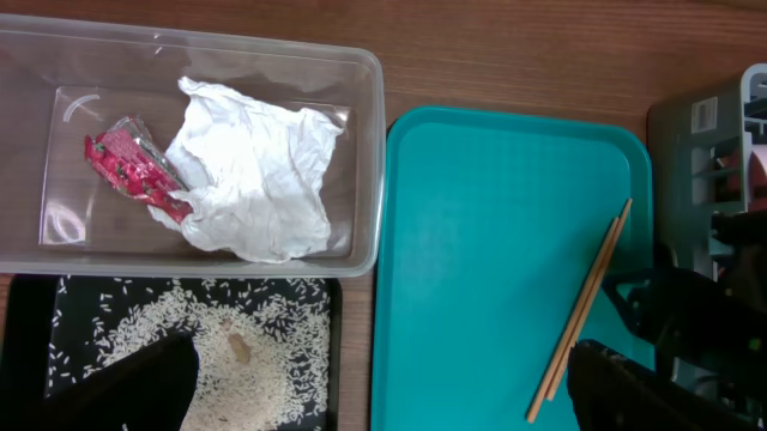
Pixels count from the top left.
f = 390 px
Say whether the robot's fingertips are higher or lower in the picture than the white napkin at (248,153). In the picture, the robot's fingertips appear lower than the white napkin at (248,153).
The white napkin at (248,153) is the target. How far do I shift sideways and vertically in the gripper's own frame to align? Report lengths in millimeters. You'd move 132 millimeters left and 38 millimeters down.
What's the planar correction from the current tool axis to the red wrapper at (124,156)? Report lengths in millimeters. Move the gripper 232 millimeters left and 30 millimeters down.
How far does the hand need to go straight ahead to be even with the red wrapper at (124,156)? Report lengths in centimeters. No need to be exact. About 26 centimeters.
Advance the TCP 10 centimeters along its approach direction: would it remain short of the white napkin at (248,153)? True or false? true
